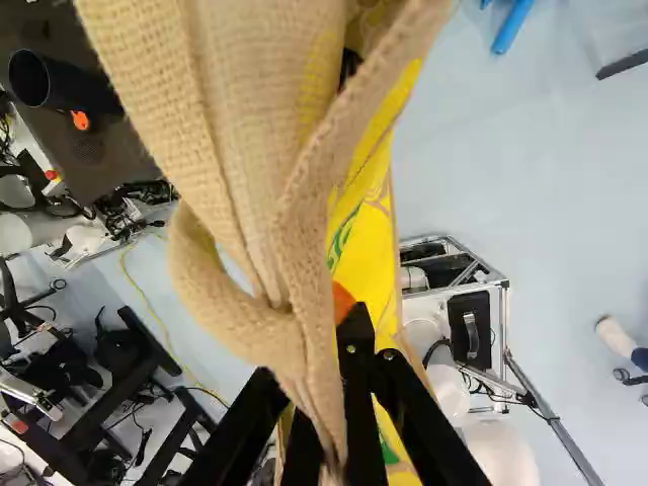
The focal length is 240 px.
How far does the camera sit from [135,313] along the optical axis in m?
1.589

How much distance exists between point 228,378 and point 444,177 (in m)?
1.871

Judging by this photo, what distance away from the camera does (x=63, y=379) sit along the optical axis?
1580 millimetres

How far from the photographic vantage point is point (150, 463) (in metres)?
1.432

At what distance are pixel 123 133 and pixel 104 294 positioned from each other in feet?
5.047

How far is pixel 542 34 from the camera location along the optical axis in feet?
2.938

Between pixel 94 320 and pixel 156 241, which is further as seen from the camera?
pixel 94 320

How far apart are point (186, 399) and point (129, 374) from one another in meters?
0.524

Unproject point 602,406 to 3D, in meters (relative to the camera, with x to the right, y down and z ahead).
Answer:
(1.727, 0.985, 1.466)

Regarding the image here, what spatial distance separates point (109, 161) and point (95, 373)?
1.860 meters

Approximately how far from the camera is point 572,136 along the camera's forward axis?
1005 millimetres

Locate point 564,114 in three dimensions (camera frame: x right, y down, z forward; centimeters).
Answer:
(96.9, -57.9, 98.2)

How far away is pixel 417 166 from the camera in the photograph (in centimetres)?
110.7

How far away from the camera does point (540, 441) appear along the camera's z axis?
5.398 feet

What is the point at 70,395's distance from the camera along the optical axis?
6.124ft

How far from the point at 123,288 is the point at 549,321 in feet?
8.371

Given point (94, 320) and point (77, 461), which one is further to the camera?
point (94, 320)

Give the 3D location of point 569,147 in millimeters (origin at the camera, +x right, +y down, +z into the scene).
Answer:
(1025, -459, 1021)

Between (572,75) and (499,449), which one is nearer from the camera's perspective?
(499,449)

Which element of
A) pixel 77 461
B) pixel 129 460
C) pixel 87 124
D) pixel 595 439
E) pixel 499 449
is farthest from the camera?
pixel 129 460

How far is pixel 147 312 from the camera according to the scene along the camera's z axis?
1573mm

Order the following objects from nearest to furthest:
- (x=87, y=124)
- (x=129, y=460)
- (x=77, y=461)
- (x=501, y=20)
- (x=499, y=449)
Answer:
1. (x=499, y=449)
2. (x=87, y=124)
3. (x=501, y=20)
4. (x=77, y=461)
5. (x=129, y=460)

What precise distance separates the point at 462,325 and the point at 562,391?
54.13 inches
